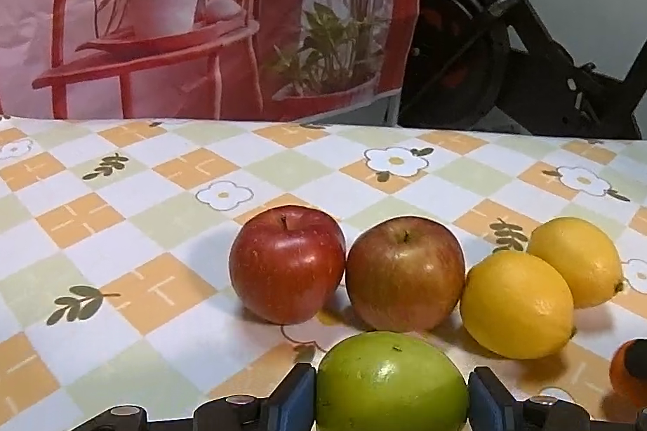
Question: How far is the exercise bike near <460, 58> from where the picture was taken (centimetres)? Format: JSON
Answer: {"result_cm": 136.1}

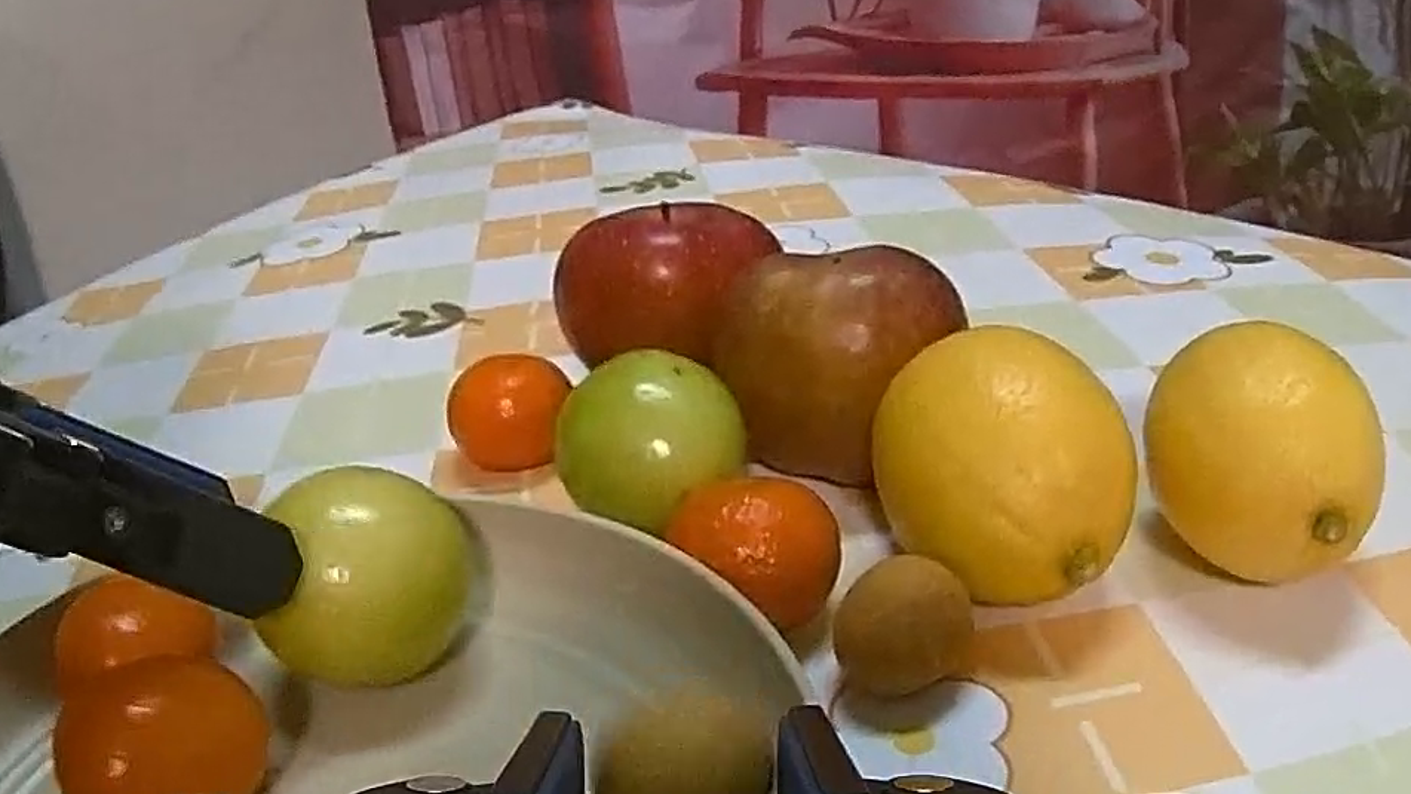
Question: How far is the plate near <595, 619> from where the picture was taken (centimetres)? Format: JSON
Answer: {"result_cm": 23.2}

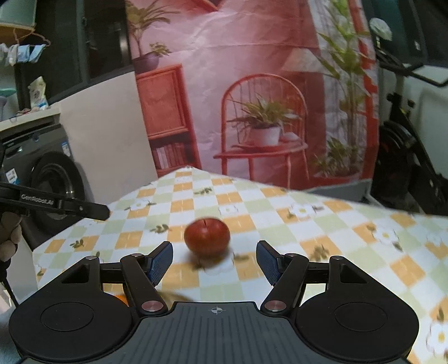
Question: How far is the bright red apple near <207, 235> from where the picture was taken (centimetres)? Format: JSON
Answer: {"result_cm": 29.7}

